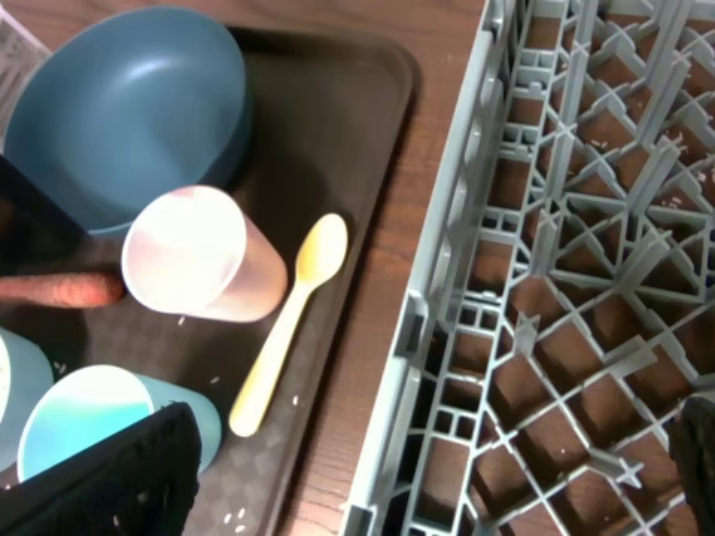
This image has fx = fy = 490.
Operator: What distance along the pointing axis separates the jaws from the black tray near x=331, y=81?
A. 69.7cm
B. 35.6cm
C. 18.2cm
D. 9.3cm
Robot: B. 35.6cm
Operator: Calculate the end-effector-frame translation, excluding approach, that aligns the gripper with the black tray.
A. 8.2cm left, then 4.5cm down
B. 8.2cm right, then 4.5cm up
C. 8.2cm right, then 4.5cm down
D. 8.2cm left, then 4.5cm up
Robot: D. 8.2cm left, then 4.5cm up
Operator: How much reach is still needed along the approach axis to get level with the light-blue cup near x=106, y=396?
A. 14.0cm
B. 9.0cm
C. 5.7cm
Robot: A. 14.0cm
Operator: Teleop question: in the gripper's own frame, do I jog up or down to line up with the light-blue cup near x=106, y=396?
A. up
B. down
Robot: B. down
